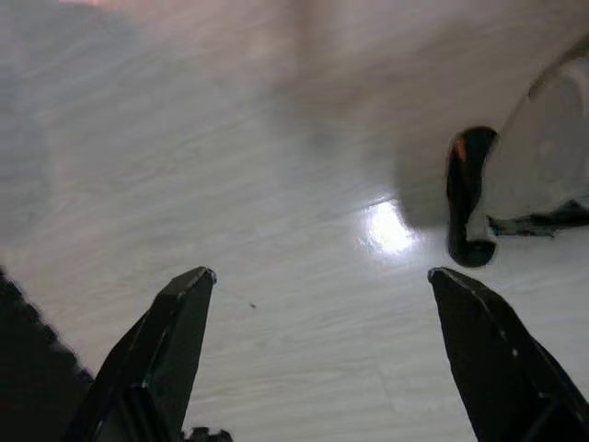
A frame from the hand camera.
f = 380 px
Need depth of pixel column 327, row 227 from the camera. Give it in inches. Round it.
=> 22 inches
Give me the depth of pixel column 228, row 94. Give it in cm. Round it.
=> 54 centimeters
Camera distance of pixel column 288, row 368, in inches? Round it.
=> 25 inches
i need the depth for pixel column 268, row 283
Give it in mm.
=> 605 millimeters
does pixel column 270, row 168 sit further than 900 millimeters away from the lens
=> no
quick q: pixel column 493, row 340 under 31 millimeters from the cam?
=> no
